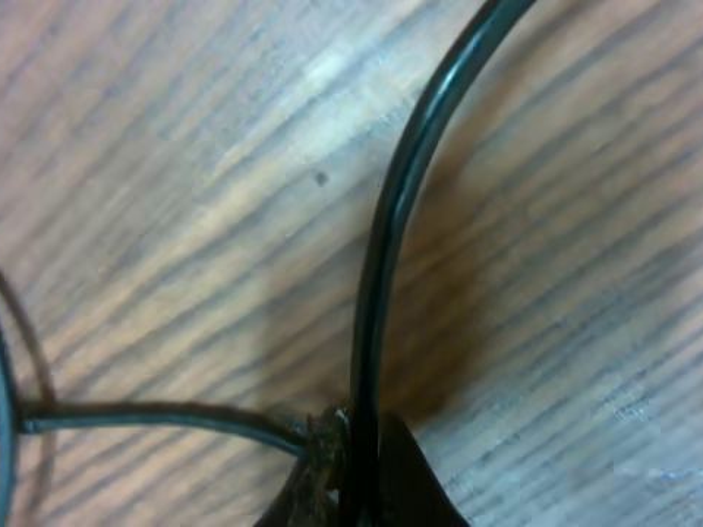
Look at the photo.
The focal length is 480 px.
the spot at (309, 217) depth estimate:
10.1 centimetres
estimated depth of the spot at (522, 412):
10.0 centimetres
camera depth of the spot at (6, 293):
11.7 centimetres
